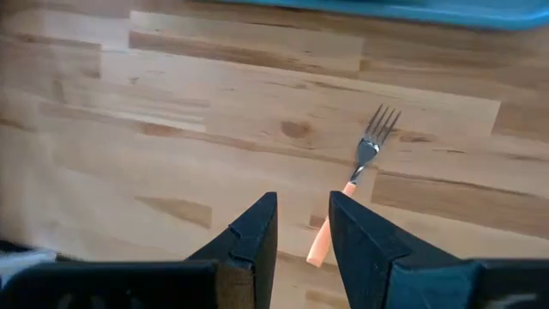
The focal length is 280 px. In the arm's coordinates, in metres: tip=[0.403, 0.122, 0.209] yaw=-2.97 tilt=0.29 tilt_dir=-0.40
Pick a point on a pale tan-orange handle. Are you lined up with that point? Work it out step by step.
Pale tan-orange handle: pixel (321, 244)
Spot straight below the gripper: (336, 134)
Gap right in the picture ≈ -0.011 m
Gap up in the picture ≈ -0.129 m
Picture right, in the arm's axes = (cos(yaw), sin(yaw)) = (cos(-2.97), sin(-2.97)) = (-0.985, -0.171)
Picture up, in the arm's axes = (-sin(yaw), cos(yaw)) = (0.171, -0.985)
Move = gap right × picture right + gap up × picture up = -0.011 × (-0.985, -0.171) + (-0.129) × (0.171, -0.985) = (-0.011, 0.129) m
New position = tip + move = (0.403, 0.122) + (-0.011, 0.129) = (0.392, 0.251) m
Distance to move = √((-0.011)² + 0.129²) = 0.129 m
Lined up (within 0.02 m)? 0.129 ≥ 0.02, so no
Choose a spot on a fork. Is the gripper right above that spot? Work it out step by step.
Fork: pixel (382, 123)
Spot straight below the gripper: (336, 134)
Gap right in the picture ≈ 0.048 m
Gap up in the picture ≈ 0.014 m
Picture right, in the arm's axes = (cos(yaw), sin(yaw)) = (cos(-2.97), sin(-2.97)) = (-0.985, -0.171)
Picture up, in the arm's axes = (-sin(yaw), cos(yaw)) = (0.171, -0.985)
Move = gap right × picture right + gap up × picture up = 0.048 × (-0.985, -0.171) + 0.014 × (0.171, -0.985) = (-0.045, -0.022) m
New position = tip + move = (0.403, 0.122) + (-0.045, -0.022) = (0.358, 0.100) m
Distance to move = √((-0.045)² + (-0.022)²) = 0.050 m
Lined up (within 0.02 m)? 0.050 ≥ 0.02, so no
